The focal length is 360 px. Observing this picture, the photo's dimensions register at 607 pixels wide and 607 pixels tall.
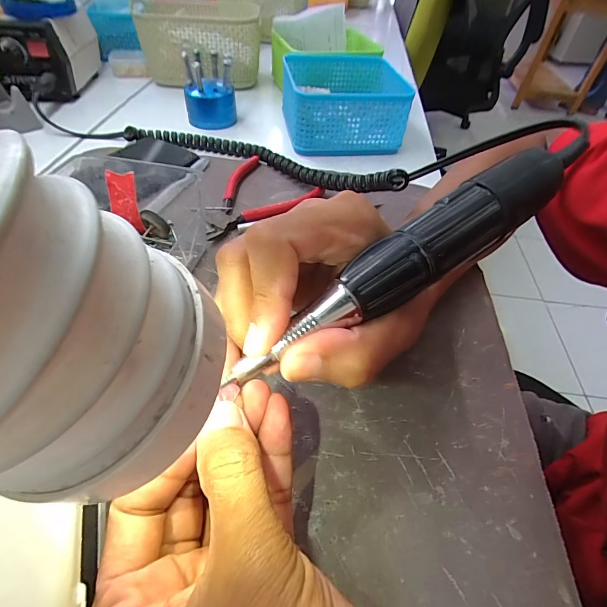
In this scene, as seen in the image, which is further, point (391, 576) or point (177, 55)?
point (177, 55)

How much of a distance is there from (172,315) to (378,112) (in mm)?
379

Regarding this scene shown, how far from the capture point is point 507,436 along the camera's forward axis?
0.20 m

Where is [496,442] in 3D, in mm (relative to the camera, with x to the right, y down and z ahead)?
(104, 75, 196)

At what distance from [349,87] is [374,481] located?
0.46 m

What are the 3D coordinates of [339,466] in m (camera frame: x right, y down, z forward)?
(0.018, 0.083, 0.183)

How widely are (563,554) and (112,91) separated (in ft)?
2.22

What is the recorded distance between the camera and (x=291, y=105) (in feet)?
1.23

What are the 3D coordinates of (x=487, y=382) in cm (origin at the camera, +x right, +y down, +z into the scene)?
(11.2, 4.8, 22.1)

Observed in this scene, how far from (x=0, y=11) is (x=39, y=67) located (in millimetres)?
61

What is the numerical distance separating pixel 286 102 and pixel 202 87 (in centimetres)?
9.8

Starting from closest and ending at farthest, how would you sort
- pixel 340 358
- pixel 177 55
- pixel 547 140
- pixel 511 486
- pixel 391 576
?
1. pixel 340 358
2. pixel 391 576
3. pixel 511 486
4. pixel 547 140
5. pixel 177 55

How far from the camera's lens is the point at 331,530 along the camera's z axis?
0.16 meters

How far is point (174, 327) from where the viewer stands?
0.08 meters

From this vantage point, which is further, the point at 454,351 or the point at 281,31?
the point at 281,31

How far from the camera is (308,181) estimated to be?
13.61 inches

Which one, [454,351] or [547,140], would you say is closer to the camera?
[454,351]

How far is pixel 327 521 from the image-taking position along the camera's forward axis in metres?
0.17

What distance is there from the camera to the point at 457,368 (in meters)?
0.23

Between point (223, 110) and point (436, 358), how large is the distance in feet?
1.21

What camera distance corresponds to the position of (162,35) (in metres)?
0.47

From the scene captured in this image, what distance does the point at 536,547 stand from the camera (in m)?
0.17

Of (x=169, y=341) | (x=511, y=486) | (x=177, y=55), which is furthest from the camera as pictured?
(x=177, y=55)
